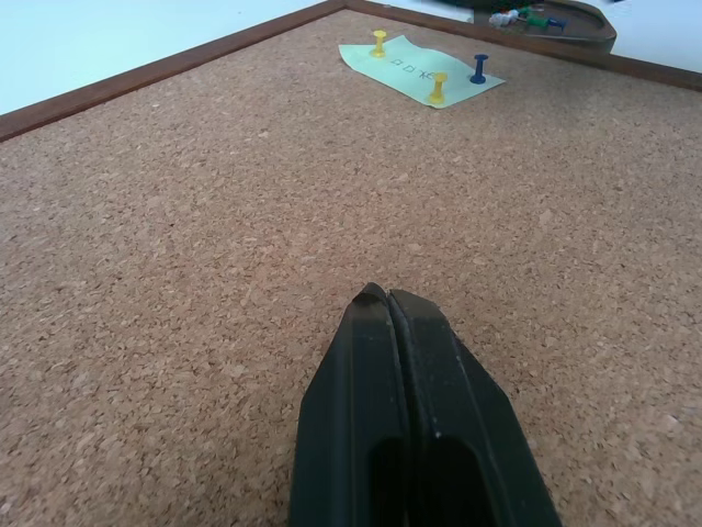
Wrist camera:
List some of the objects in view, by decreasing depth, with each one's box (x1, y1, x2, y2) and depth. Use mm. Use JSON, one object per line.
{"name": "brown tray", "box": [474, 0, 616, 53], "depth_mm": 286}
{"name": "yellow push pin", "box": [371, 30, 387, 58], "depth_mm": 233}
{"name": "green paper note", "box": [339, 36, 503, 108], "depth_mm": 221}
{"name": "yellow push pin", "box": [429, 72, 448, 104], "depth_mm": 197}
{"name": "cork board", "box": [0, 11, 702, 527], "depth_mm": 125}

